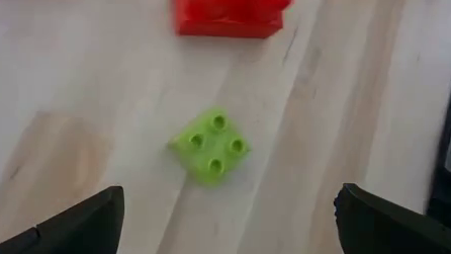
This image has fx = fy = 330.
To aim at the red block at (231, 4), where should the TCP go, across and up or down (centimetres)? Just the number. Positive means left and down.
=> -0.6, -6.4
What is the Euclidean distance from the gripper fingertips to the green block at (210, 147) (centimetres)? Just the number.
=> 6.4
